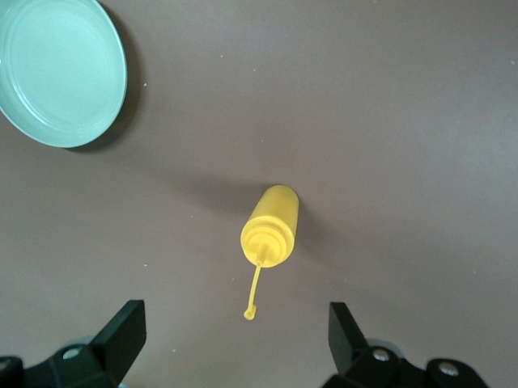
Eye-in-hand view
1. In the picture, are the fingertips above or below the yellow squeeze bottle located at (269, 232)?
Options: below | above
below
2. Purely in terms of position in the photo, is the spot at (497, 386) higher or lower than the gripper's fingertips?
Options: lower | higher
lower
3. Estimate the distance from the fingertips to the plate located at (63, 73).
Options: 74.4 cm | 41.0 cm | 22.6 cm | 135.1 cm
41.0 cm
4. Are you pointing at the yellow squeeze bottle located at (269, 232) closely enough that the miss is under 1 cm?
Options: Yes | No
No
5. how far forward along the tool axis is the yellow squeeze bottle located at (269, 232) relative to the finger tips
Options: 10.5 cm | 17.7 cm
10.5 cm
